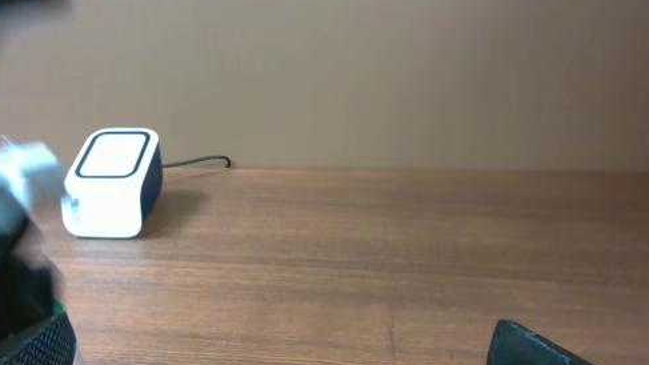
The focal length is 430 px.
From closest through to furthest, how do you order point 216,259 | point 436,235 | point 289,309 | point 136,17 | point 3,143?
1. point 289,309
2. point 216,259
3. point 436,235
4. point 136,17
5. point 3,143

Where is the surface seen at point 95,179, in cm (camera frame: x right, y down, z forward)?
(-25.0, -0.3, 44.9)

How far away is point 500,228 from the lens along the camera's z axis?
0.507 m

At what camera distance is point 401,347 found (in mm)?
341

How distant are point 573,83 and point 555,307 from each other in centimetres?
33.8

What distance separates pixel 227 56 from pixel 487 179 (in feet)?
1.293

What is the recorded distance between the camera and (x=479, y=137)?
628 mm

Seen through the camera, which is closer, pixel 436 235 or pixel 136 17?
pixel 436 235

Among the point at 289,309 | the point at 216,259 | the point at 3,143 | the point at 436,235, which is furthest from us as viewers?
the point at 3,143

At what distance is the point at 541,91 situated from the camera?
599 millimetres

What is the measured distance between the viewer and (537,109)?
61.0 centimetres

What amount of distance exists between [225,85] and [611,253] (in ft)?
1.597

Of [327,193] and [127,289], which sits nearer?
[127,289]

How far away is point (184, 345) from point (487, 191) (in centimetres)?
43.0

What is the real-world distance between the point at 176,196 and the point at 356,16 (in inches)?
12.81

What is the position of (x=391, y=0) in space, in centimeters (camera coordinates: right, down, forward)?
(8.1, -22.4, 54.1)

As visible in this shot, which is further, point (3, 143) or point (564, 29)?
point (3, 143)

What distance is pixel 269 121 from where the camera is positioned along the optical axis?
0.609 meters

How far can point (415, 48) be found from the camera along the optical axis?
1.866 ft

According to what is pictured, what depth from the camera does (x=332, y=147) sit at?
629 mm

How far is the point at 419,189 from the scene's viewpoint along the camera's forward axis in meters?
0.589

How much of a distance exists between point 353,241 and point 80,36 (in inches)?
17.68

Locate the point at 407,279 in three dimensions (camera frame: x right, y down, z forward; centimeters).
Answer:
(7.7, 9.1, 41.7)
